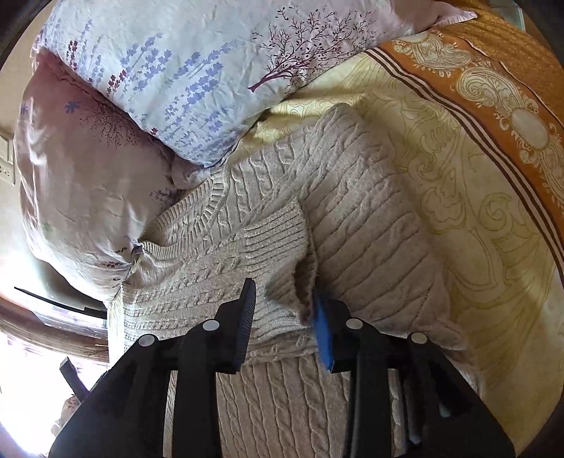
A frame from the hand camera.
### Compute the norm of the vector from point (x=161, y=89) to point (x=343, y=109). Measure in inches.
6.8 in.

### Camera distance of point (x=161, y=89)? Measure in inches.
6.2 in.

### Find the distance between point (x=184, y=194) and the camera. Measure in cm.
30.5 cm.

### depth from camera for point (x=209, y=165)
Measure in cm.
26.9 cm.

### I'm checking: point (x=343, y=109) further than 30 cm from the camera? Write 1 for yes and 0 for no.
0

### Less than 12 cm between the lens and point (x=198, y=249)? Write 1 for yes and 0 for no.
0

